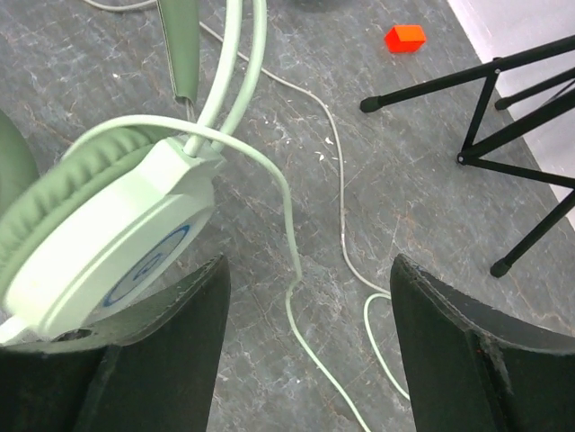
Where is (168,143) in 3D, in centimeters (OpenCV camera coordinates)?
(-4.6, -2.8, 15.4)

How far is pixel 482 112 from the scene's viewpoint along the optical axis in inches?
17.34

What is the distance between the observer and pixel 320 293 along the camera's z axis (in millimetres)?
392

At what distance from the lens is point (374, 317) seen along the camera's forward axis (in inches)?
16.00

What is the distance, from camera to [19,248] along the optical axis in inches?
5.62

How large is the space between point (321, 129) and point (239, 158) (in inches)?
4.32

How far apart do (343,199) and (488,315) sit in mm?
354

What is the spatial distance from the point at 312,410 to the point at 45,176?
0.306 meters

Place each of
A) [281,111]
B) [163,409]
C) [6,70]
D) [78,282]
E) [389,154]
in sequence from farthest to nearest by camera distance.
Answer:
[389,154] > [281,111] > [6,70] > [78,282] > [163,409]

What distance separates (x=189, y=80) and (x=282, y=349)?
27.1 cm

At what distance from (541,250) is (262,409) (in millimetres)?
451

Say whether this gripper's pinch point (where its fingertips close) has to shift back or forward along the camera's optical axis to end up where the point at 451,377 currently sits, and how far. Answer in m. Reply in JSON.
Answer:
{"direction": "back", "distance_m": 0.068}

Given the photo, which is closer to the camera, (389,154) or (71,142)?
(71,142)

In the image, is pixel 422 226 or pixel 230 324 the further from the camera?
pixel 422 226

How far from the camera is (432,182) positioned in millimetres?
494

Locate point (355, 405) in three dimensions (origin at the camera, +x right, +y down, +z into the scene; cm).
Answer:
(6.6, 18.4, 37.1)

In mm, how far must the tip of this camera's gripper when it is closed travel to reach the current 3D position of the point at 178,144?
70

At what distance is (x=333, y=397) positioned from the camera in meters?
0.366

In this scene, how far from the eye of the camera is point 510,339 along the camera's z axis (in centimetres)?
6.8

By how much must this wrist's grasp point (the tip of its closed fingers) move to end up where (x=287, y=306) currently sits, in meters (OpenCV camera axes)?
(-0.008, 0.070, 0.226)

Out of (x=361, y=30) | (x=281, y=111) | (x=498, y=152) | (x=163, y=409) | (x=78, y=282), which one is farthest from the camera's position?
(x=498, y=152)

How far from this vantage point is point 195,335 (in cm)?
10.5

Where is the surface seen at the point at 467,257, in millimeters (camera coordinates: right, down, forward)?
(230, 53, 478)

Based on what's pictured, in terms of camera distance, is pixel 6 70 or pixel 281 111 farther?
pixel 281 111

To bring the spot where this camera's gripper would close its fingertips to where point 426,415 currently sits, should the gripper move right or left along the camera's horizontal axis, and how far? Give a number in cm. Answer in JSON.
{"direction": "right", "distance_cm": 2.8}

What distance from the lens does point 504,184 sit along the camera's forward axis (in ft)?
1.788
